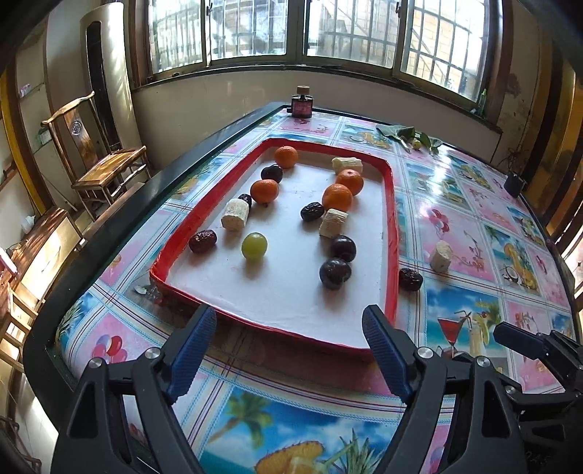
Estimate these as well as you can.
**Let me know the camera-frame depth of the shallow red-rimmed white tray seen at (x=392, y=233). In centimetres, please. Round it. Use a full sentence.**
The shallow red-rimmed white tray seen at (x=392, y=233) has a depth from the camera of 21 centimetres.

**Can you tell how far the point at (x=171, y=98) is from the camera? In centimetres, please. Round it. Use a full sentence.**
The point at (x=171, y=98) has a depth from the camera of 122 centimetres.

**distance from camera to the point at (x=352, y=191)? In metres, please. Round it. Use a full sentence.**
From the viewpoint of this photo, the point at (x=352, y=191) is 0.27 metres away.

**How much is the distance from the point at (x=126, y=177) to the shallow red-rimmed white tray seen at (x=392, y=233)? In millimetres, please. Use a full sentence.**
The 3D distance between the point at (x=126, y=177) and the shallow red-rimmed white tray seen at (x=392, y=233) comes to 1571 millimetres.

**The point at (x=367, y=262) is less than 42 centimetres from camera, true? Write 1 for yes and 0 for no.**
1

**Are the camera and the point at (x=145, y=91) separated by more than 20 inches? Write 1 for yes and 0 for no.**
1

